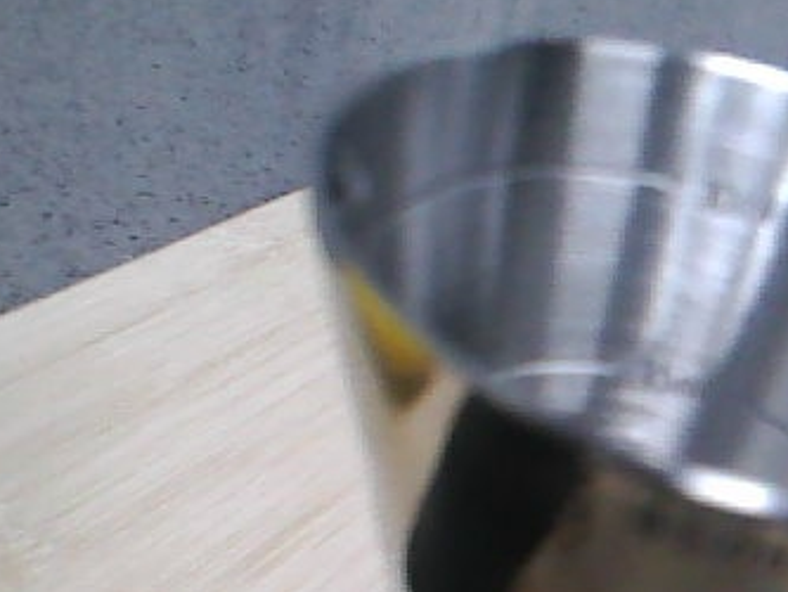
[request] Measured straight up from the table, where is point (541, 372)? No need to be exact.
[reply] 97 millimeters
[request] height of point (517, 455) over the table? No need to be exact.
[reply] 113 millimeters
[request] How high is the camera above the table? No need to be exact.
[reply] 143 millimeters
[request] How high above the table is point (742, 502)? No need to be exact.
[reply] 115 millimeters
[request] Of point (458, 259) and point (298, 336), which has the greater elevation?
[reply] point (458, 259)
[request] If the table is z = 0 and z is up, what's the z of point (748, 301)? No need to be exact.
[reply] 103 millimeters
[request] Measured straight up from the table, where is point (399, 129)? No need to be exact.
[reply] 113 millimeters
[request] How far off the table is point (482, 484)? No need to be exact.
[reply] 109 millimeters
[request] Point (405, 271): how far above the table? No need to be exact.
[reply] 107 millimeters
